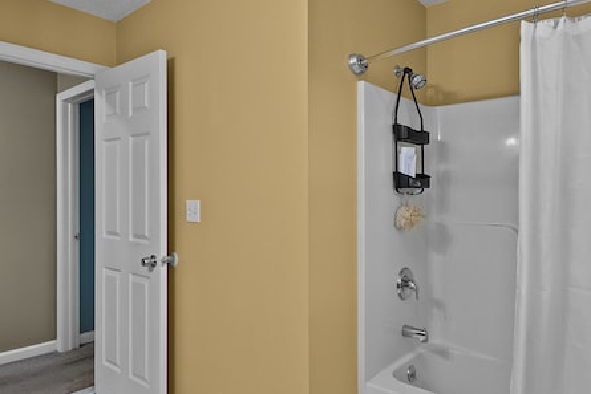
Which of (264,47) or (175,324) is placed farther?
(175,324)

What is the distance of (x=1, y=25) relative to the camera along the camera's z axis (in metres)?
2.42

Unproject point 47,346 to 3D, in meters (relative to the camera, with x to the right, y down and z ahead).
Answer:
(-2.01, 1.23, 3.52)

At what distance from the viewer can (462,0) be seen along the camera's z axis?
2.40 meters

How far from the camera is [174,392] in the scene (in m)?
2.36

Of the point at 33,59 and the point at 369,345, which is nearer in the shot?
the point at 369,345

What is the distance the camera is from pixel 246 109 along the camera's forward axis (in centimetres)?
198

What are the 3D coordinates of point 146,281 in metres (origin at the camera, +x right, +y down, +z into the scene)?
(-0.81, 0.47, 2.35)

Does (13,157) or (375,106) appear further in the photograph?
(13,157)

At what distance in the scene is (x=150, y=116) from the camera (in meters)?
2.31

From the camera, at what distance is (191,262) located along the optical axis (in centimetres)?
225

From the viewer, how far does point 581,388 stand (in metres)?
1.32

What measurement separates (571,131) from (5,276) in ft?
12.6

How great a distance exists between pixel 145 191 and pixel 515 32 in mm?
2163

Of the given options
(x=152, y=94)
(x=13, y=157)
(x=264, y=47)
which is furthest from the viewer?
(x=13, y=157)

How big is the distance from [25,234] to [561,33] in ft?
12.5

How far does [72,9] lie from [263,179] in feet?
5.78

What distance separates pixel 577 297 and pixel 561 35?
0.92 metres

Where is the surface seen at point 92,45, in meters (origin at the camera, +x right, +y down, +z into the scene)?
(-1.26, -0.94, 2.76)

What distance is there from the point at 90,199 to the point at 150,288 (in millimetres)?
1849

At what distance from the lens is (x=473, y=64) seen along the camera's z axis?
2342 millimetres

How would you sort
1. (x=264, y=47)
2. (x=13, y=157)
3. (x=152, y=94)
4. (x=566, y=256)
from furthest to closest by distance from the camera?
(x=13, y=157)
(x=152, y=94)
(x=264, y=47)
(x=566, y=256)

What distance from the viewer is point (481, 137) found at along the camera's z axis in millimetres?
2307
